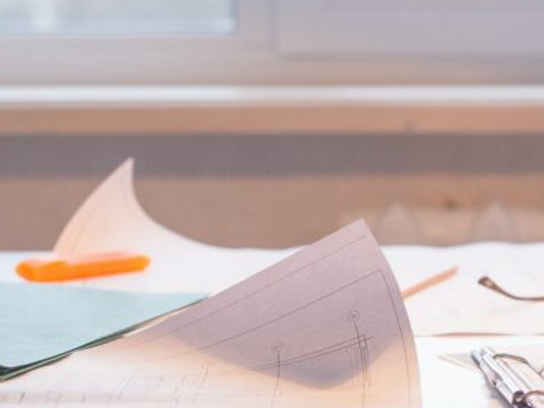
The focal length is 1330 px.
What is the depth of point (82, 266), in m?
1.223
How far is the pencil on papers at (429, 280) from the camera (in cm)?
117.7
